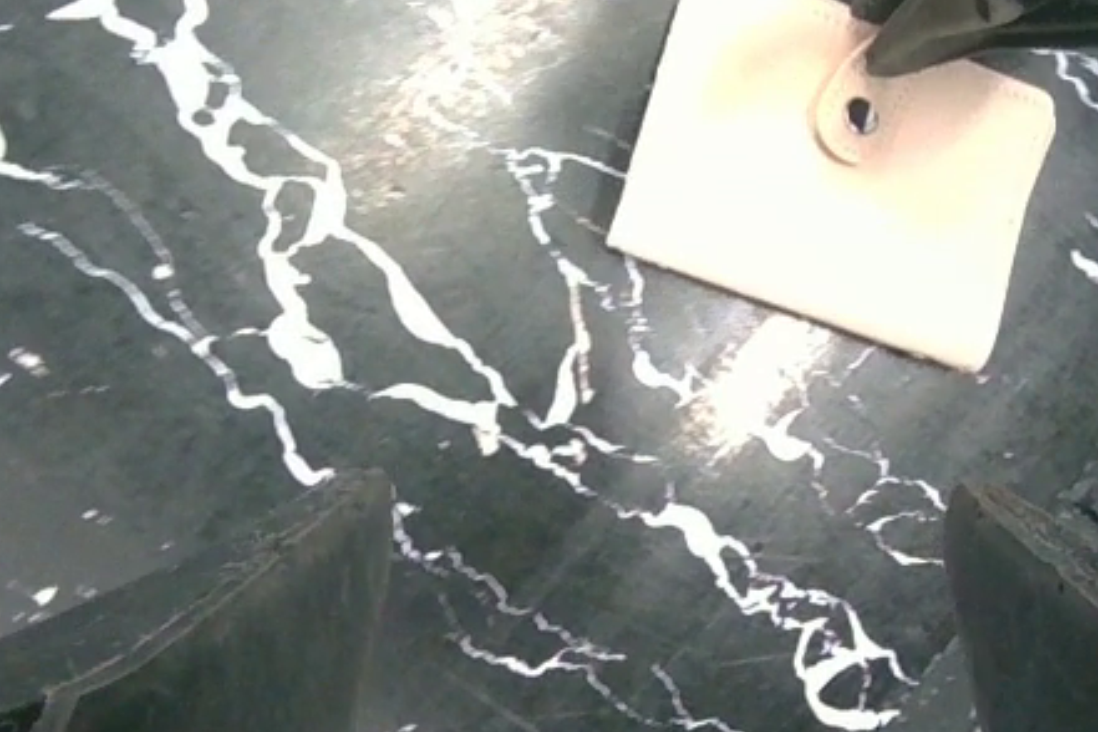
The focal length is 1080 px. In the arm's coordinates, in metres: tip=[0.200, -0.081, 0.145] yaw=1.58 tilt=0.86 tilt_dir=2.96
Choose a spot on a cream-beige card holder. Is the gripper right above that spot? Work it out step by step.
Cream-beige card holder: pixel (832, 183)
Spot straight below the gripper: (562, 422)
Gap right in the image ≈ 0.068 m
Gap up in the image ≈ 0.061 m
Image right, in the arm's axes = (cos(yaw), sin(yaw)) = (cos(1.58), sin(1.58)) = (-0.009, 1.000)
Image up, in the arm's axes = (-sin(yaw), cos(yaw)) = (-1.000, -0.009)
Move = gap right × image right + gap up × image up = 0.068 × (-0.009, 1.000) + 0.061 × (-1.000, -0.009) = (-0.062, 0.067) m
New position = tip + move = (0.200, -0.081) + (-0.062, 0.067) = (0.138, -0.014) m
Distance to move = √((-0.062)² + 0.067²) = 0.091 m
Lined up (within 0.02 m)? 0.091 ≥ 0.02, so no
